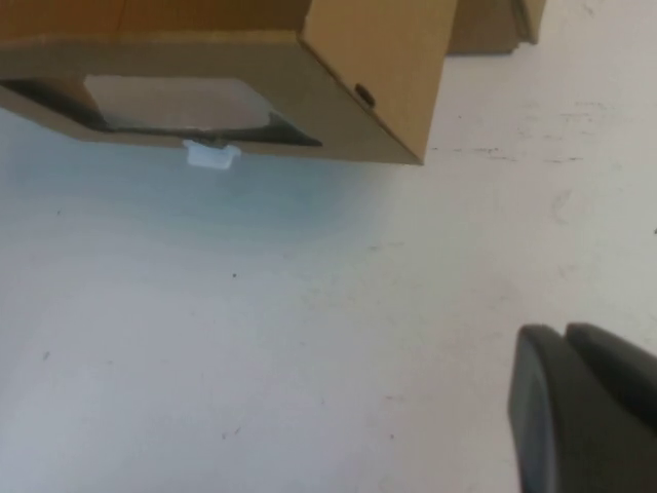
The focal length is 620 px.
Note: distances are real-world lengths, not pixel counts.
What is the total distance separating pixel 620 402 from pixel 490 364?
252 mm

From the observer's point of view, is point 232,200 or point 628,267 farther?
point 232,200

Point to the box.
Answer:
[370, 71]

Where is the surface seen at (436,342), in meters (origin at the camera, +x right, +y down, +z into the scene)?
(0.063, 0.048, 0.337)

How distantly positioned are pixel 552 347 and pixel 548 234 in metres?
0.252

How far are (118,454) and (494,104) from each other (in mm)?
323

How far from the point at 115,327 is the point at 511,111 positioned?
0.989 feet

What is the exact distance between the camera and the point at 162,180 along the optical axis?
0.484 meters

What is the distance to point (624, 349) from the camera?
0.099 metres

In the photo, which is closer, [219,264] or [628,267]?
[628,267]

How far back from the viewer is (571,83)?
372 millimetres

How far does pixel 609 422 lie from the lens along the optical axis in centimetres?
6.9

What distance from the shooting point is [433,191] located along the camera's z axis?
37.6cm

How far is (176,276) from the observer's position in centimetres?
43.5

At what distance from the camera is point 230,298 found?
407mm

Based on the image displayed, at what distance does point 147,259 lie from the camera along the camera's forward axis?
1.489ft

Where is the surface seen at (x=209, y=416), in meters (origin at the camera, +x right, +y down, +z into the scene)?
(-0.067, 0.099, 0.377)
